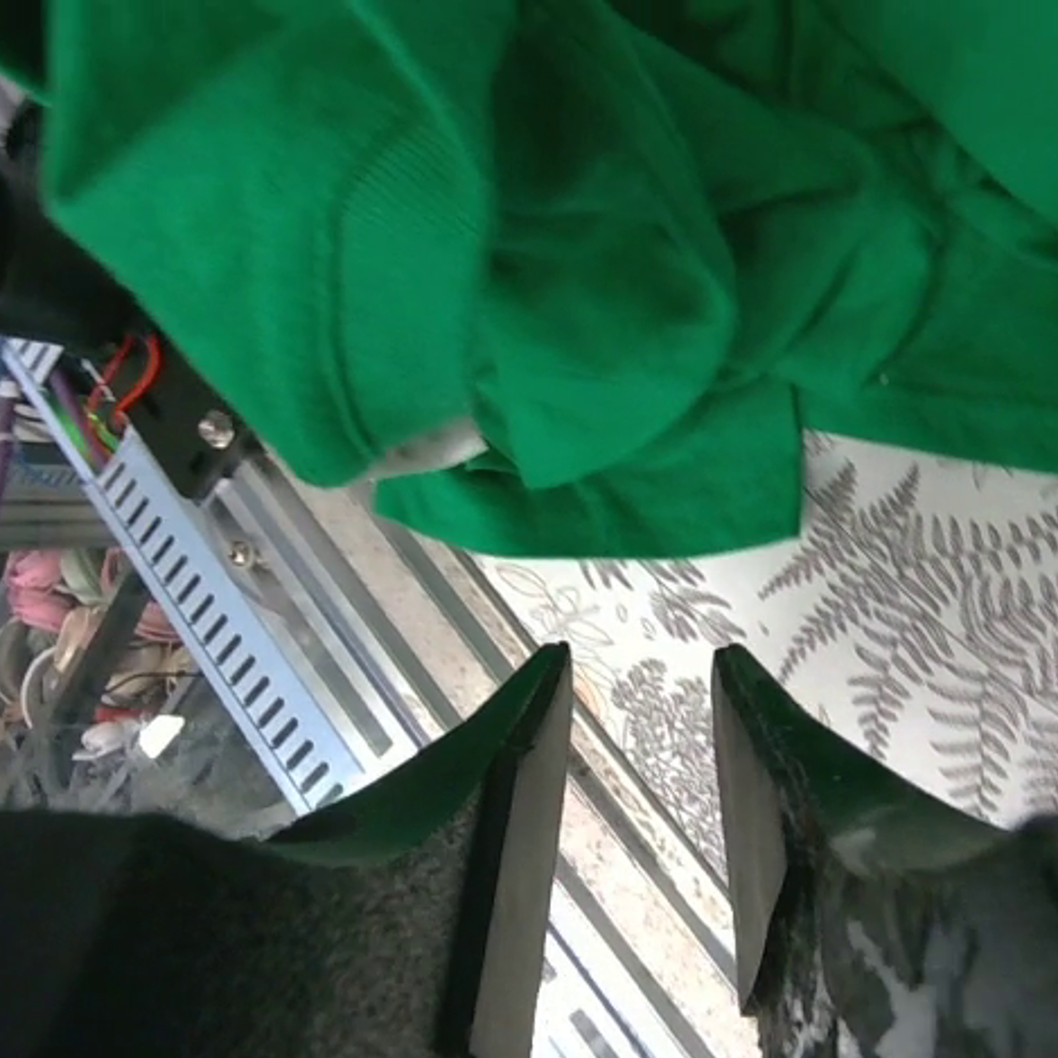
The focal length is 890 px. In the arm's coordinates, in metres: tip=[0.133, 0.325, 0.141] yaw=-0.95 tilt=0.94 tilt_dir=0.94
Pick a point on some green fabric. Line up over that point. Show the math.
Green fabric: at (831, 213)
Going straight down, the gripper lands at: (823, 613)
Error right in the image ≈ 0.012 m
Error up in the image ≈ 0.107 m
Image right, in the arm's axes = (cos(yaw), sin(yaw)) = (cos(-0.95), sin(-0.95)) = (0.582, -0.813)
Image up, in the arm's axes = (-sin(yaw), cos(yaw)) = (0.813, 0.582)
Move = error right * image right + error up * image up = 0.012 * (0.582, -0.813) + 0.107 * (0.813, 0.582) = (0.094, 0.053) m
Goal = tip + move = (0.133, 0.325) + (0.094, 0.053) = (0.227, 0.378) m
Length of the move = sqrt(0.094^2 + 0.053^2) = 0.108 m
Lined up already (within 0.02 m)? 0.108 >= 0.02, so no
